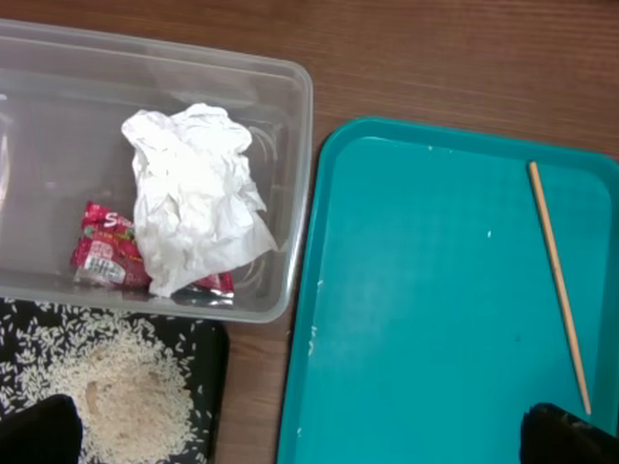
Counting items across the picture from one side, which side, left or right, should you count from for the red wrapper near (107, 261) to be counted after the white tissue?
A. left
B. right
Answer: B. right
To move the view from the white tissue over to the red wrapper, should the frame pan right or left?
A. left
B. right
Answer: A. left
